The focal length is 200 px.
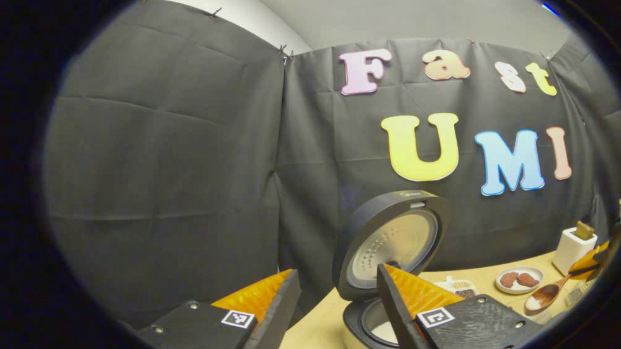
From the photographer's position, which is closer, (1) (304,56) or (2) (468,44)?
(2) (468,44)

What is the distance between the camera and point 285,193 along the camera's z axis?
0.97 m

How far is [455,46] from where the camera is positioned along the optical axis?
70.1 centimetres

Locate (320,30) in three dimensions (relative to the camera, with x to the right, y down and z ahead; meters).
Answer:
(0.058, -2.799, 2.554)

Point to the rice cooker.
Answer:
[375, 336]

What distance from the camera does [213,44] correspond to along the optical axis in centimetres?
75.6

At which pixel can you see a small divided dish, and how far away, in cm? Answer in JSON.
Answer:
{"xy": [461, 286], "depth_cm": 38.2}

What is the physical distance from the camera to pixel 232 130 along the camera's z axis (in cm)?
85.5

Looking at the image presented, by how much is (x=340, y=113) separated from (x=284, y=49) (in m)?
0.95

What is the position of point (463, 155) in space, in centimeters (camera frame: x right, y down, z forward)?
(62.7, -9.1, 63.6)

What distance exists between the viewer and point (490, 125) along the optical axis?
582 millimetres

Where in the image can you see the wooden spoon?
(545, 298)

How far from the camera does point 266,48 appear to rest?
43.11 inches

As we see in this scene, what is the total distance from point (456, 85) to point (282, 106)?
0.97 m

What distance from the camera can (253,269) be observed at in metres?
0.79

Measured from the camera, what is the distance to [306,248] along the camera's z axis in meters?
0.89

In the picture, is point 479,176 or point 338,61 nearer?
point 479,176

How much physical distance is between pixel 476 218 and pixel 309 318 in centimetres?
74.7

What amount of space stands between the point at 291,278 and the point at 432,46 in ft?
4.50

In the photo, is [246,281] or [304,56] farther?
[304,56]
